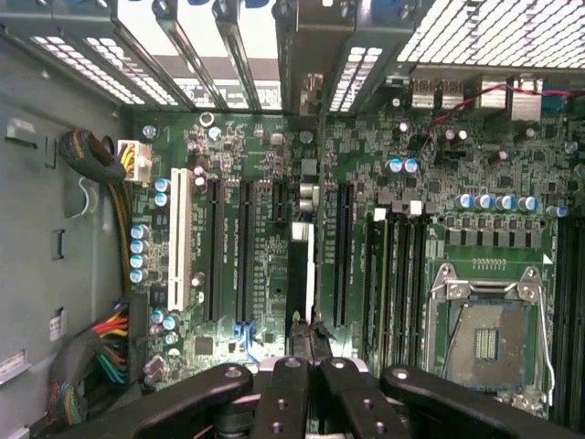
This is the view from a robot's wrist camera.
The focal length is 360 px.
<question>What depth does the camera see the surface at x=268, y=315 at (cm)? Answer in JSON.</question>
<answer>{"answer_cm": 23.1}</answer>
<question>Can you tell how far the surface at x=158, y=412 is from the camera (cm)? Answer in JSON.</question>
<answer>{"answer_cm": 8.1}</answer>
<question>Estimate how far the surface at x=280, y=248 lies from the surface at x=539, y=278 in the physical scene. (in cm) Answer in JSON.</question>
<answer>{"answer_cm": 16.9}</answer>
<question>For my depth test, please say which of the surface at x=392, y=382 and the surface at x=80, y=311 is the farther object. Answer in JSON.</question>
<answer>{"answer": "surface at x=80, y=311"}</answer>
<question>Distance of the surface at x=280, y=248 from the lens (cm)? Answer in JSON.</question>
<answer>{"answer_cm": 23.1}</answer>
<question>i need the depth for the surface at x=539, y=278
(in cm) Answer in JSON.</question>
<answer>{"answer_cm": 23.0}</answer>
